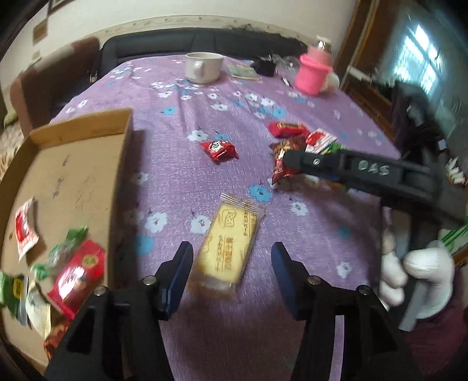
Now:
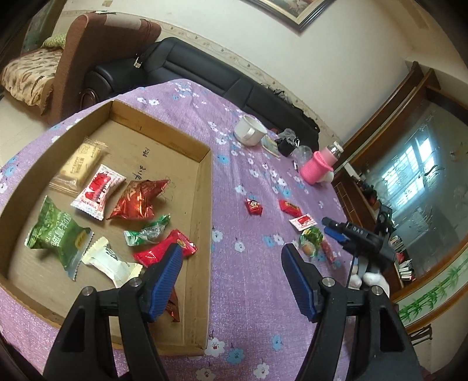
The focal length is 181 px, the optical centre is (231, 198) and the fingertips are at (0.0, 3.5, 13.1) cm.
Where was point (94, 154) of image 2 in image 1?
[19, 196]
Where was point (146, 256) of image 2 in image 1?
[55, 291]
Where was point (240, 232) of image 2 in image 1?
[200, 199]
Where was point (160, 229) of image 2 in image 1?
[62, 251]
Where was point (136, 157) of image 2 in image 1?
[56, 173]
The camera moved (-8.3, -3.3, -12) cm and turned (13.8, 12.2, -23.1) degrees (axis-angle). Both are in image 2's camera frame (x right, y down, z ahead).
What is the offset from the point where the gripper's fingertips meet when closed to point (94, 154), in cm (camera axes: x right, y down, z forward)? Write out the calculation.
Same point in image 1: (19, 196)
Lens distortion: too large to triangulate
Estimated depth ≈ 17.2 cm
Right of the camera ≈ -17.2 cm
Down from the camera ≈ -5.5 cm
Offset = (right, down, depth) - fingertips = (-17.2, -5.5, 17.2) - (0.0, 3.5, 13.1) = (-17.2, -9.0, 4.1) cm
Between the fingers? no
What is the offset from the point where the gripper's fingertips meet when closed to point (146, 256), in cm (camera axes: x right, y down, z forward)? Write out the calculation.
Same point in image 1: (55, 291)
Lens distortion: too large to triangulate
Estimated depth ≈ 14.9 cm
Right of the camera ≈ -7.9 cm
Down from the camera ≈ 5.4 cm
Offset = (right, down, depth) - fingertips = (-7.9, 5.4, 14.9) - (0.0, 3.5, 13.1) = (-7.9, 1.9, 1.8) cm
Between the fingers? no
